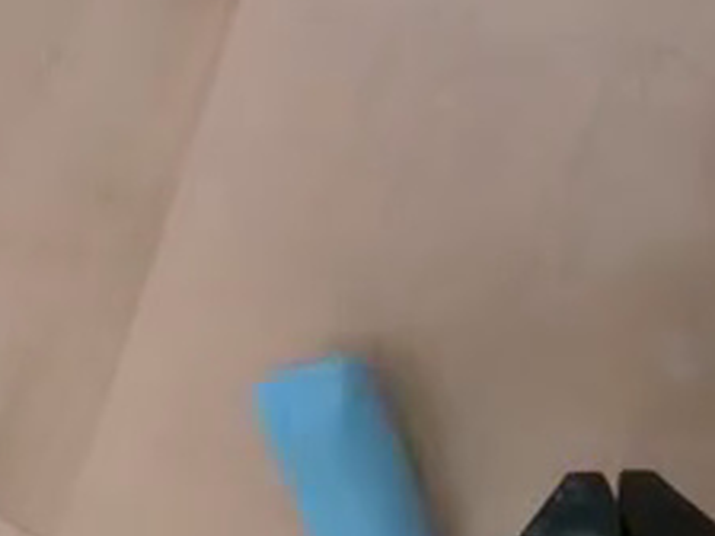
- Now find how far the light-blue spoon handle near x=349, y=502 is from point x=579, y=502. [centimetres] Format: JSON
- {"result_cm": 4.3}
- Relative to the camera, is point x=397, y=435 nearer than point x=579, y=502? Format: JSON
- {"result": false}
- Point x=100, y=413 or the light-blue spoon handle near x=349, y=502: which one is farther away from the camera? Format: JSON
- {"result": "point x=100, y=413"}
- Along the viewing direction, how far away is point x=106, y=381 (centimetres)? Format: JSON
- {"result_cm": 15.0}
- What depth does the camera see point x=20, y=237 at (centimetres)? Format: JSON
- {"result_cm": 15.4}
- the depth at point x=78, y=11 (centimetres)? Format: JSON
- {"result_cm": 14.5}
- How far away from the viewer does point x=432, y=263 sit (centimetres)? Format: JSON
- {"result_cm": 12.8}
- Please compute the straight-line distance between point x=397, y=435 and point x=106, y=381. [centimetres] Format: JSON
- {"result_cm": 4.4}
